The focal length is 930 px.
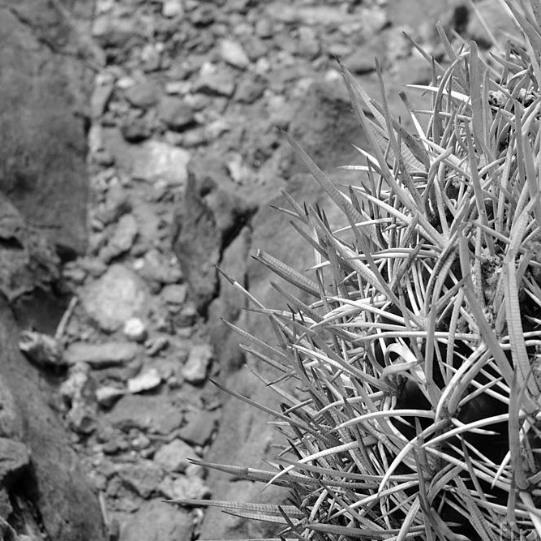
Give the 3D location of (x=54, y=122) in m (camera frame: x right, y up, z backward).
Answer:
(-0.53, 0.36, -2.26)

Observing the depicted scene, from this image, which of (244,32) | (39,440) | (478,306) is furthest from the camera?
(244,32)

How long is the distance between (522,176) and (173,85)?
5.56 ft

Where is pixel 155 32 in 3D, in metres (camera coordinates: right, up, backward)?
(-0.31, 0.65, -2.51)

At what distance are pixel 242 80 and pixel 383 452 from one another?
1642 millimetres

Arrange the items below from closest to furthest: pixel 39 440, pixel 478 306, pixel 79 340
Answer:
1. pixel 478 306
2. pixel 39 440
3. pixel 79 340

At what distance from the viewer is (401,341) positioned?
2.91 feet

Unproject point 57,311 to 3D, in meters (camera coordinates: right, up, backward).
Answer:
(-0.47, -0.09, -2.07)

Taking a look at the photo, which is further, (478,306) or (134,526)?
(134,526)

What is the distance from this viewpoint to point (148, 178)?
7.53 feet

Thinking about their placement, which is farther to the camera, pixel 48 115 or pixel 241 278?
pixel 48 115

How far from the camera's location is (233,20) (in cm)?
250

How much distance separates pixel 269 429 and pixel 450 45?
2.57ft

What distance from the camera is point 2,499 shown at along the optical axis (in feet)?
5.01

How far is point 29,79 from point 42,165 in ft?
0.77

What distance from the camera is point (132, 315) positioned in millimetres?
2096

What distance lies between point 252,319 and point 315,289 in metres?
0.71

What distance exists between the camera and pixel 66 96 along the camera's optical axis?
7.67 feet

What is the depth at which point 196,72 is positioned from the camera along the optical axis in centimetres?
244

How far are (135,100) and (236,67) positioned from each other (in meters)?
0.28

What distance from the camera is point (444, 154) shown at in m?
0.93

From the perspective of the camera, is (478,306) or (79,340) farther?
(79,340)

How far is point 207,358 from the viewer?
200 centimetres
